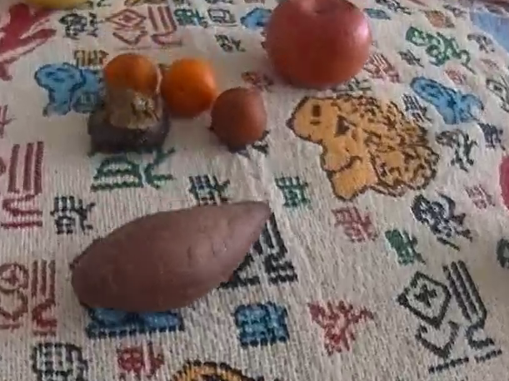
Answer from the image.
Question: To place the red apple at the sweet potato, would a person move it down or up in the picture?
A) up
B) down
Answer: B) down

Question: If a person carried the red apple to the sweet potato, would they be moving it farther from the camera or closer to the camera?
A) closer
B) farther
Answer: A) closer

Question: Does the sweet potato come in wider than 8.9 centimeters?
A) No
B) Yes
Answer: A) No

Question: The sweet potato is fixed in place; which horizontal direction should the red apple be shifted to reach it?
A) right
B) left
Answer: B) left

